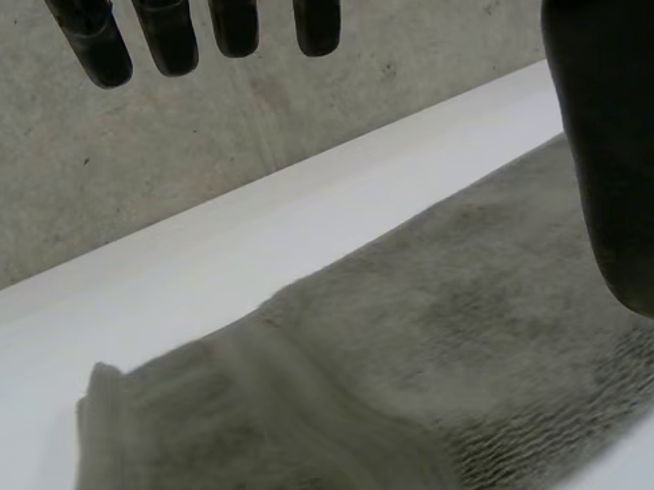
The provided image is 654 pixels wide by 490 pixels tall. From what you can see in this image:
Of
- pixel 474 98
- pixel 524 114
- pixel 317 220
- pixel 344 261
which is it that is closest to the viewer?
pixel 344 261

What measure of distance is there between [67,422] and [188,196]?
41.7 cm

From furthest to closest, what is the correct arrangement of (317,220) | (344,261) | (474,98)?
(474,98), (317,220), (344,261)

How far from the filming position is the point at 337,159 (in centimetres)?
66.3

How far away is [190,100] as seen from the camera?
0.645m

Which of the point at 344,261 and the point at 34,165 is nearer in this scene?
the point at 344,261

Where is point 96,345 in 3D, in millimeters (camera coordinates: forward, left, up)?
(369, 160, -70)

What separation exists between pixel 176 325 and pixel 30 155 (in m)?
0.364

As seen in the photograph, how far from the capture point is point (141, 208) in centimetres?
65.3

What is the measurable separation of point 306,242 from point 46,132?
0.365 m

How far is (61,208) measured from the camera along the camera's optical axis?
0.615 m

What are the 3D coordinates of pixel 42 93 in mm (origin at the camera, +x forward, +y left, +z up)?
(578, 316, 169)

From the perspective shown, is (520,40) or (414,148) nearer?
(414,148)

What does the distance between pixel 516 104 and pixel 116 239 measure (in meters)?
0.520

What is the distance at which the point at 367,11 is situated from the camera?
714 mm

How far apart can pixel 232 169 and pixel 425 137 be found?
25.0cm

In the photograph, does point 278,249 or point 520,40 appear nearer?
point 278,249

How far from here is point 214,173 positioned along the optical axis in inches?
26.78

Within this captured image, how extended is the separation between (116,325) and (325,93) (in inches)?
17.73

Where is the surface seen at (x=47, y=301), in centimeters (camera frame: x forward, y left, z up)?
(50.2, 26.5, -5.3)

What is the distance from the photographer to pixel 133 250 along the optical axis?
0.575 metres

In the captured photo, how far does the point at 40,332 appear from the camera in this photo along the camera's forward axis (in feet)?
1.407

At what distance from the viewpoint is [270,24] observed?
664 mm
